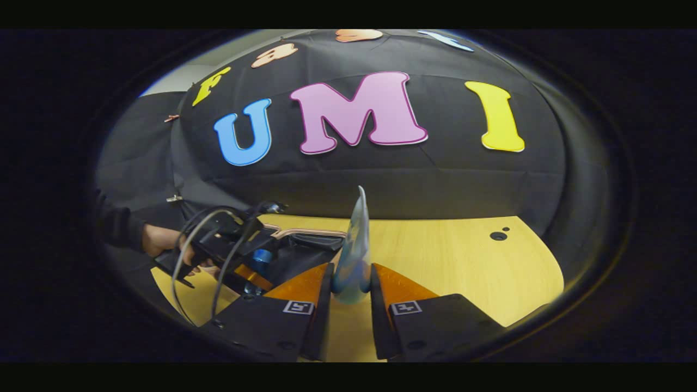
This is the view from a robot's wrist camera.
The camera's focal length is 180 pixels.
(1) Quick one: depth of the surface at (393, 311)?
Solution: It's 2.5 inches away.
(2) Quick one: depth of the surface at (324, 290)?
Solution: It's 3.6 inches away.
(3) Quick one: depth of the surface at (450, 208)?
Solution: It's 18.9 inches away.
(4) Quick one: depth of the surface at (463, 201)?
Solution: It's 17.7 inches away.
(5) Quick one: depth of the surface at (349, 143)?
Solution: It's 18.5 inches away.
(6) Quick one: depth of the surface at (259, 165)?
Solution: It's 23.5 inches away.
